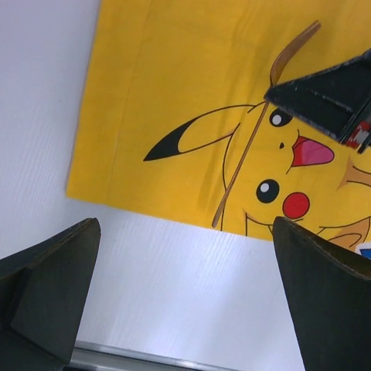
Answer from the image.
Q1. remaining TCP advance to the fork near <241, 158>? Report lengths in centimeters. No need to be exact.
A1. 16

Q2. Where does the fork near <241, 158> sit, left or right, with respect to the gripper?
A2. right

